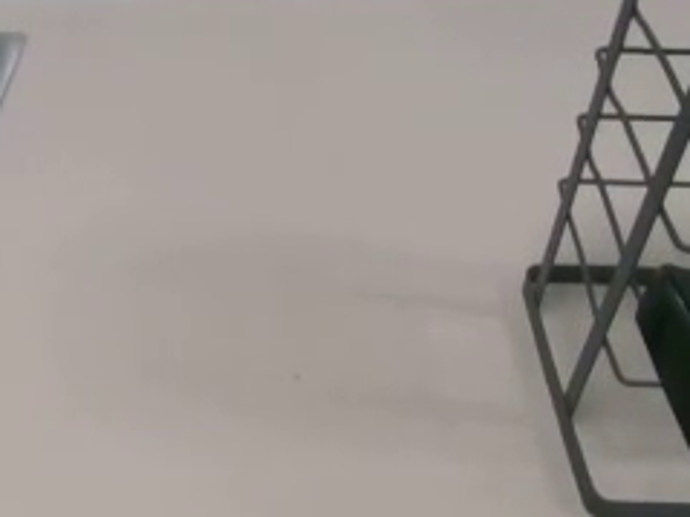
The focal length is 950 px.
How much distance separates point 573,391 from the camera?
0.40m

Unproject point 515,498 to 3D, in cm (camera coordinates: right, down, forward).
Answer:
(6.5, 9.3, 36.8)

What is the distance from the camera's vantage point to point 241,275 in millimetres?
464

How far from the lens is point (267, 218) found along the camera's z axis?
505mm

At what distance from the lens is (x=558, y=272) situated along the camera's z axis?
18.75 inches

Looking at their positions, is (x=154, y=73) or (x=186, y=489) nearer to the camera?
(x=186, y=489)

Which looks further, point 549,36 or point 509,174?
point 549,36

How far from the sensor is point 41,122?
57.0cm

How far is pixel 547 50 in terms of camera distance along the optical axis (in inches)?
27.54

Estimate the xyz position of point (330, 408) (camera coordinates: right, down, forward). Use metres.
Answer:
(-0.006, 0.063, 0.397)

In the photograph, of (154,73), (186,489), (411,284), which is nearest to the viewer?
(186,489)

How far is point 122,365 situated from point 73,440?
0.154 feet

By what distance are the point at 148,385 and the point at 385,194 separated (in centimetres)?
19.2

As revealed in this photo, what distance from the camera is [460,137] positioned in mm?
588

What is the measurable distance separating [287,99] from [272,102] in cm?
1.0

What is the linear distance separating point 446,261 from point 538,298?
52 millimetres

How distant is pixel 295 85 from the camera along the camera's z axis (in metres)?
0.63

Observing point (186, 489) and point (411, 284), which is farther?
point (411, 284)

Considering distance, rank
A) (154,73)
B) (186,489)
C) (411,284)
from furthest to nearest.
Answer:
1. (154,73)
2. (411,284)
3. (186,489)

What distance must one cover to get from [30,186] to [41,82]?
0.13 m

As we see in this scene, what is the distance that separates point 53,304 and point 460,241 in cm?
20.9

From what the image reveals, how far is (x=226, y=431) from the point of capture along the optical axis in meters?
0.38

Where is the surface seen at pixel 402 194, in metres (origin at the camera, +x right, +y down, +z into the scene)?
(0.030, -0.034, 0.533)
